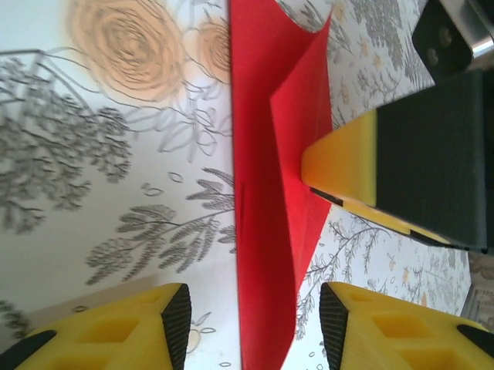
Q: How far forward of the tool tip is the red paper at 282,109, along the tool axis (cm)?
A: 5.8 centimeters.
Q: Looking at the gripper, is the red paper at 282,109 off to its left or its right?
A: Right.
